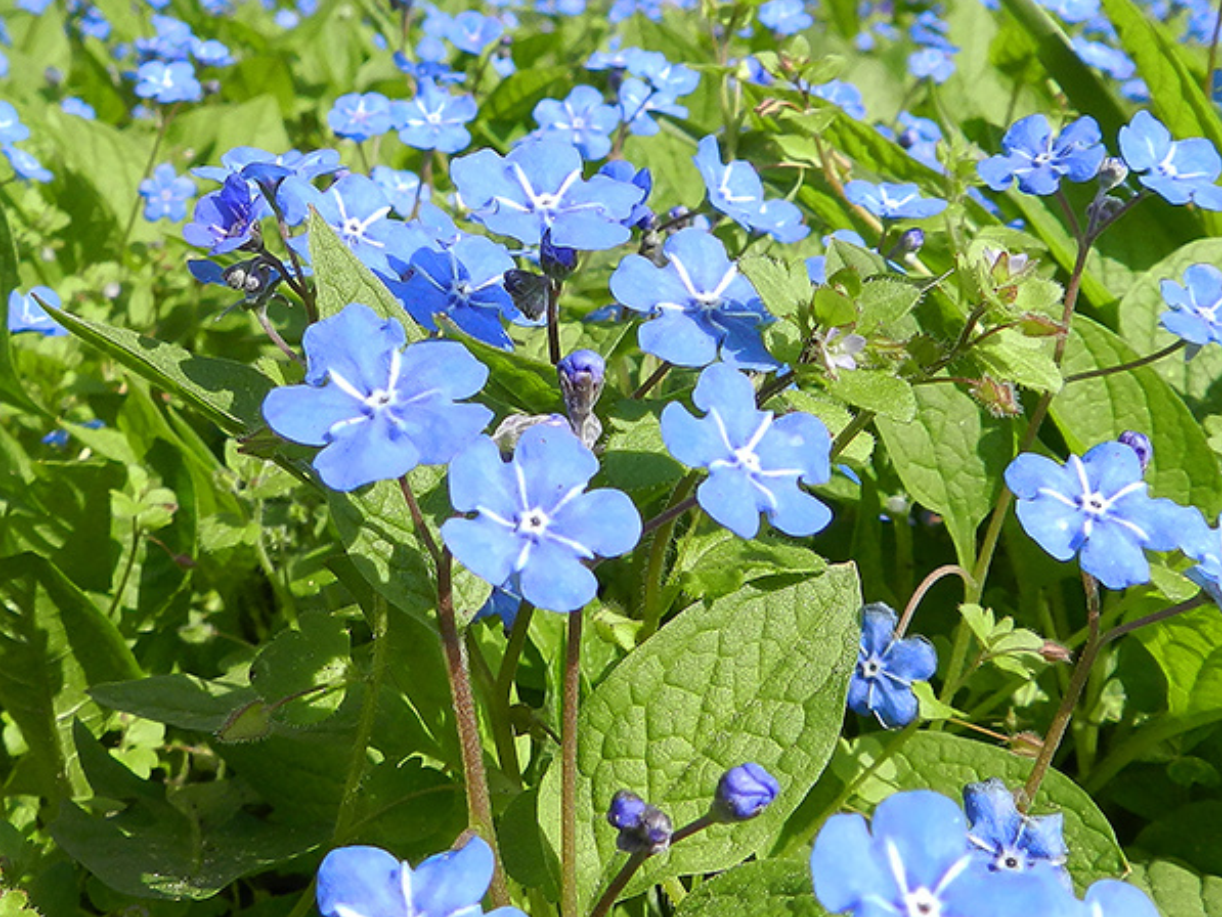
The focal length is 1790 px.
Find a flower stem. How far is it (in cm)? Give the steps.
Location: (455, 678)
Endpoints: (406, 475), (500, 879)
Size in pixels = √((500 − 406)² + (879 − 475)²) = 415 px
Physical size ≈ 2.3 cm
Depth = focal length × physical size ÷ size in pixels = 1790 × 2.3 ÷ 415 = 9.9 cm
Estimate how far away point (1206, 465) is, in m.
0.15
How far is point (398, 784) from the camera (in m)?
0.13
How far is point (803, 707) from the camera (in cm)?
10.9
